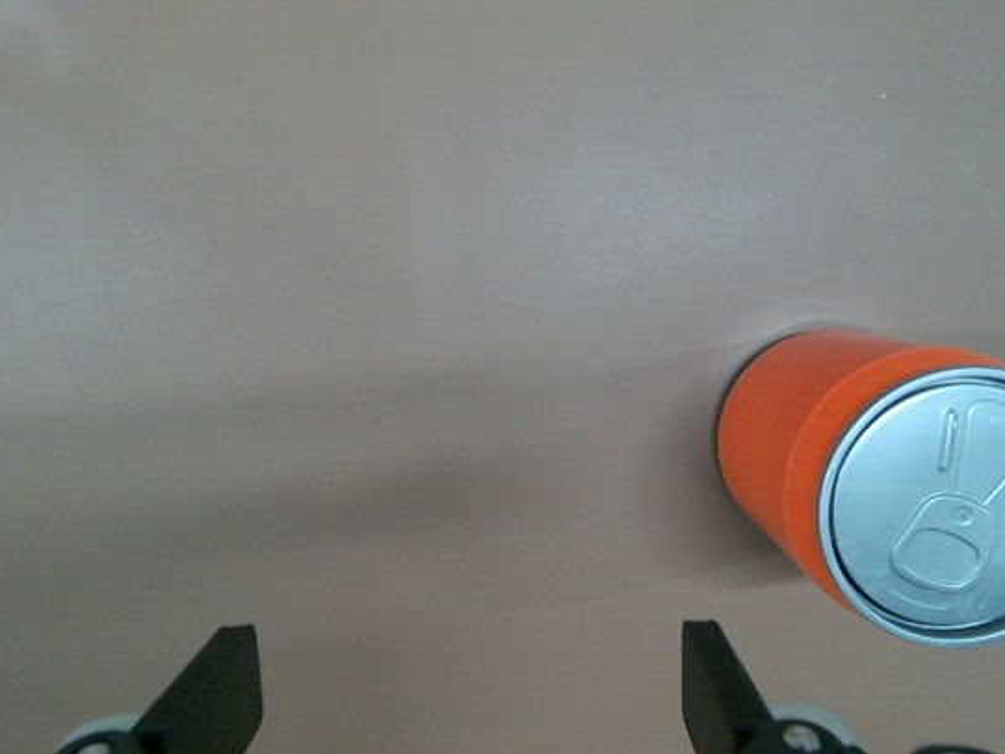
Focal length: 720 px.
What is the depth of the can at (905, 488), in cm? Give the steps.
Real span ≈ 16.4 cm
Edge pixels: (845, 604), (976, 352)
Apparent span = √((976 - 845)² + (604 - 352)²) = 284 px
Distance = focal length × real span / apparent span = 720 × 16.4 / 284 = 41.6 cm
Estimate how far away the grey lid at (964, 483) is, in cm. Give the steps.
Real span ≈ 16.1 cm
Edge pixels: (964, 370), (964, 643)
Apparent span = 643 - 370 = 273 px
Distance = focal length × real span / apparent span = 720 × 16.1 / 273 = 42.5 cm
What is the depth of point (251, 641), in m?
0.152
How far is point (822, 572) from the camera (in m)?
0.426
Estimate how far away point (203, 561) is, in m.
0.641
